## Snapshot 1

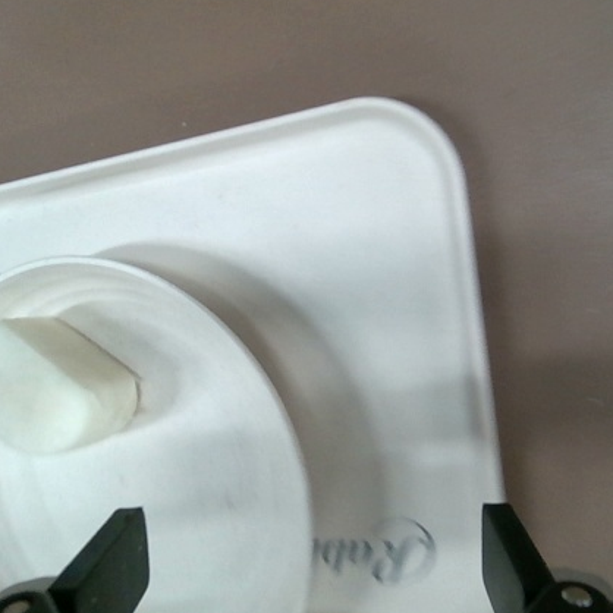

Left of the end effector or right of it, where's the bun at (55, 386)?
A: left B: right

A

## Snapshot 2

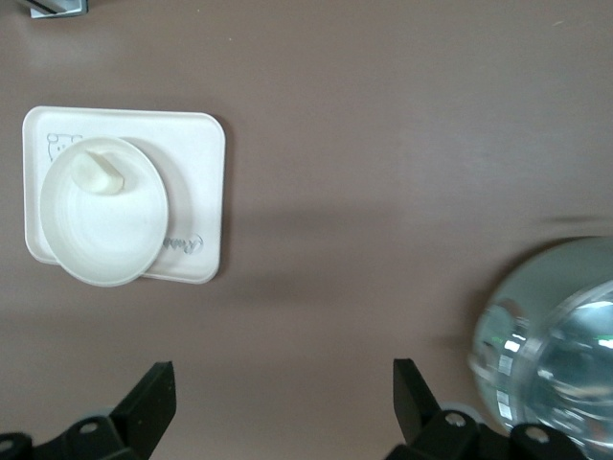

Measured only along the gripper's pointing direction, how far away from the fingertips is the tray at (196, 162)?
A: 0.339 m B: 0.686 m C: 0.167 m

A

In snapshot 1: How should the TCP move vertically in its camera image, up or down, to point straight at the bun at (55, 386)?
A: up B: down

A

